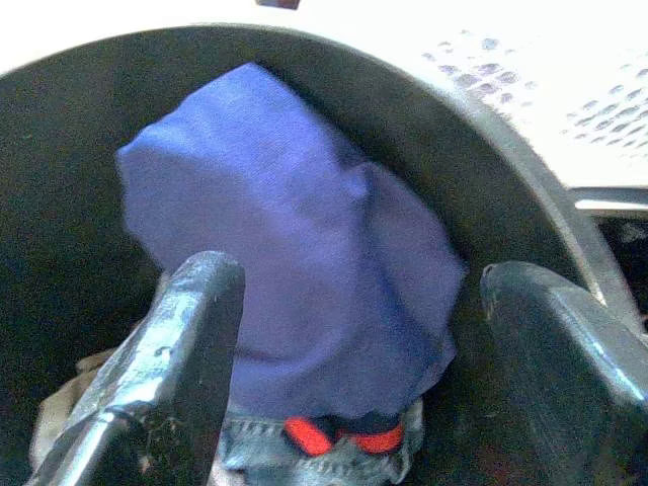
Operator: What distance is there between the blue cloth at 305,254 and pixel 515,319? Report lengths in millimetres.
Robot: 78 mm
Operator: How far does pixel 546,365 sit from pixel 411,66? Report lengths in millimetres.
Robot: 98 mm
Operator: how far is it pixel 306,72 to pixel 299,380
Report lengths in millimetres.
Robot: 124 mm
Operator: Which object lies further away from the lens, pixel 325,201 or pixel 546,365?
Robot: pixel 325,201
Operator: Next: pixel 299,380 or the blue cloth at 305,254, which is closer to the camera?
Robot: the blue cloth at 305,254
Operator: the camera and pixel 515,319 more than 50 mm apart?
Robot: yes
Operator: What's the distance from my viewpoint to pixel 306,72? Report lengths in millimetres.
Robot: 145 mm
